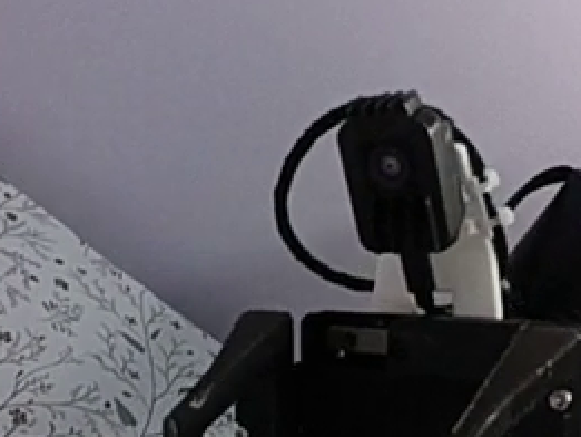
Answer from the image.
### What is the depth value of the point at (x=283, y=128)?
81.6cm

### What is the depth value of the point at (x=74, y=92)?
85.2cm

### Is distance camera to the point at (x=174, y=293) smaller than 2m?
Yes

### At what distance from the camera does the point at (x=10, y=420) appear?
52.5cm

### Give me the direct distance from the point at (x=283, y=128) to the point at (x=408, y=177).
56.2cm

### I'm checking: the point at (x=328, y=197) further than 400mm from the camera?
Yes

